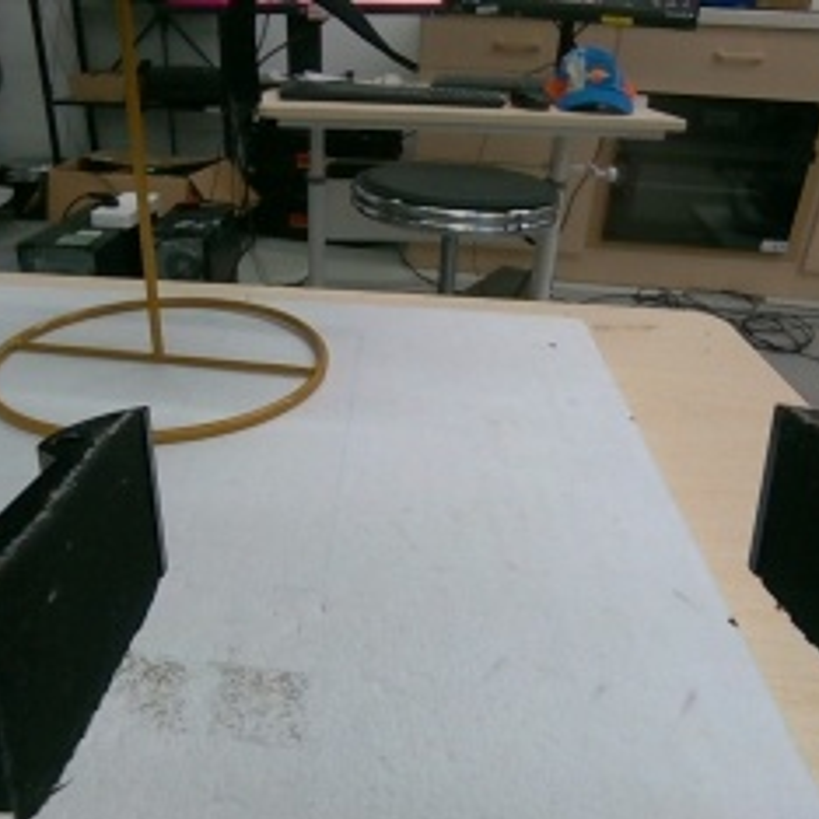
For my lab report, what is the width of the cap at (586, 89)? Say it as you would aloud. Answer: thirteen centimetres
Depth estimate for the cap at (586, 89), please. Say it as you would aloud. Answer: one hundred forty-seven centimetres
